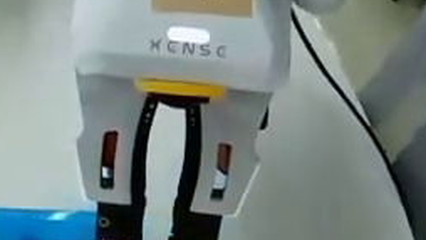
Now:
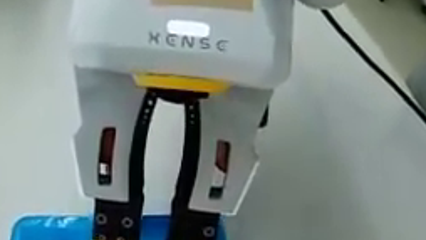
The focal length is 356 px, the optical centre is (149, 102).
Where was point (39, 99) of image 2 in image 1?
[21, 111]
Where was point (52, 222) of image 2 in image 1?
[16, 216]
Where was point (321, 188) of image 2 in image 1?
[250, 197]
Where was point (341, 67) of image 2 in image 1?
[293, 82]
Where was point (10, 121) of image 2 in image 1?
out of view
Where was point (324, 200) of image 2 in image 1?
[251, 208]
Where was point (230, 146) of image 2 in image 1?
moved
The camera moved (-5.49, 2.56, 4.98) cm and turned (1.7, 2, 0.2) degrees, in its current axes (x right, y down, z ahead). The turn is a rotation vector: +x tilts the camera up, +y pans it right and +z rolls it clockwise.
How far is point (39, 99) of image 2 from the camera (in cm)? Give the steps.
In image 1: (21, 111)
Lens distortion: too large to triangulate
Depth ~ 34.4 cm
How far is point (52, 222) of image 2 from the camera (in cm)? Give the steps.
In image 1: (16, 216)
Lens distortion: too large to triangulate
Depth ~ 19.5 cm
